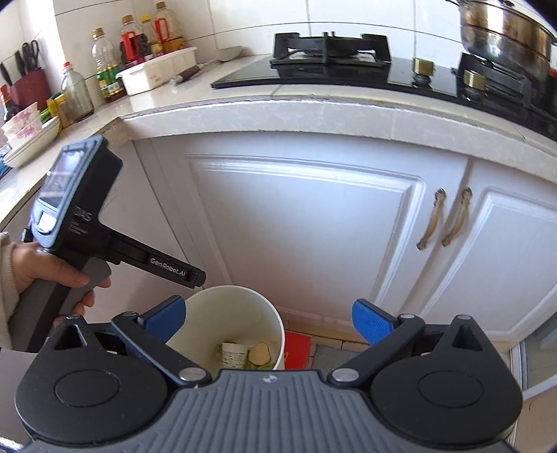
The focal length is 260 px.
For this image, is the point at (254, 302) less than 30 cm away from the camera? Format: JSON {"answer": false}
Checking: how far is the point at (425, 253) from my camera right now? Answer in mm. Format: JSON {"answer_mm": 450}
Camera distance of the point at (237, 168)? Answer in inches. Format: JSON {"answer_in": 18.0}
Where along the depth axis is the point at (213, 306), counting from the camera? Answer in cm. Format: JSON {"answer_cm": 56.1}
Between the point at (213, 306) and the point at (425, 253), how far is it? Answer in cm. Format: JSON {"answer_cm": 46.8}
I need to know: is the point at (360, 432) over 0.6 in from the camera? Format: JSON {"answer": true}
